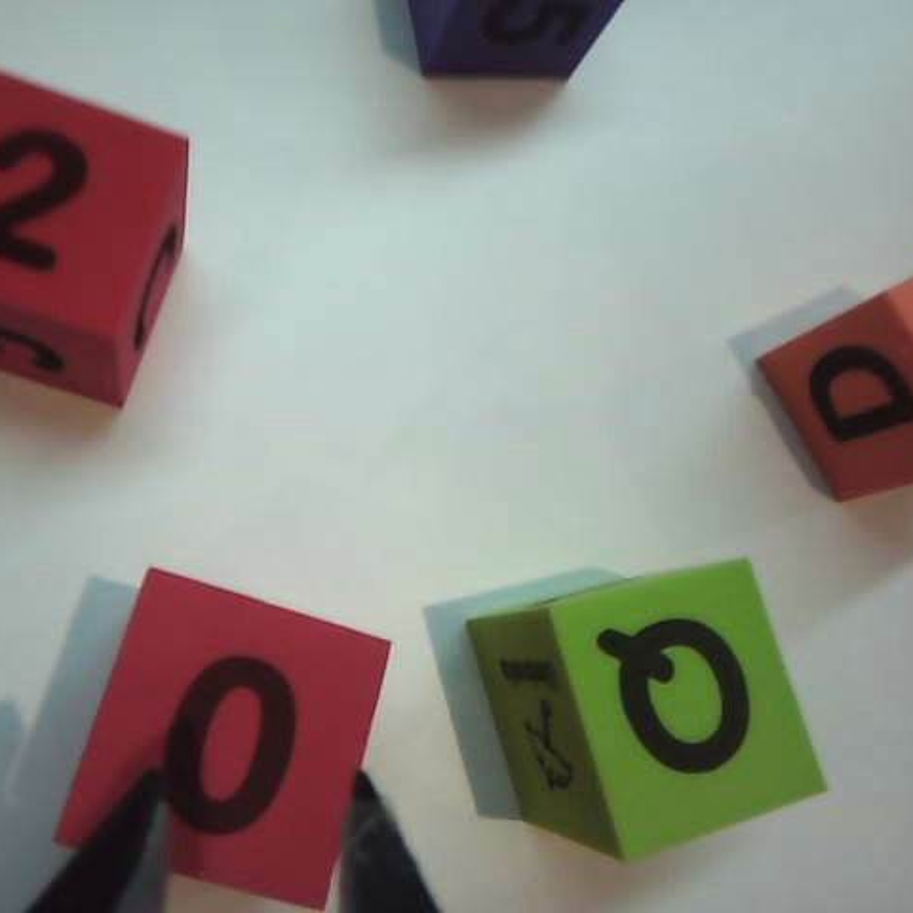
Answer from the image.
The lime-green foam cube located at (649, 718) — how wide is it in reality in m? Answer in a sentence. The span of the lime-green foam cube located at (649, 718) from edge to edge is 0.067 m.
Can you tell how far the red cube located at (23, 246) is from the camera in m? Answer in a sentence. Relative to the camera, the red cube located at (23, 246) sits at a depth of 0.175 m.
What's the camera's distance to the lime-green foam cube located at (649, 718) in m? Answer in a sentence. The estimated depth of the lime-green foam cube located at (649, 718) from the camera is 0.178 m.
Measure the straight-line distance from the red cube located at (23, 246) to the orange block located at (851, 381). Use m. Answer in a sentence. The red cube located at (23, 246) and the orange block located at (851, 381) sit about 0.215 m from each other.
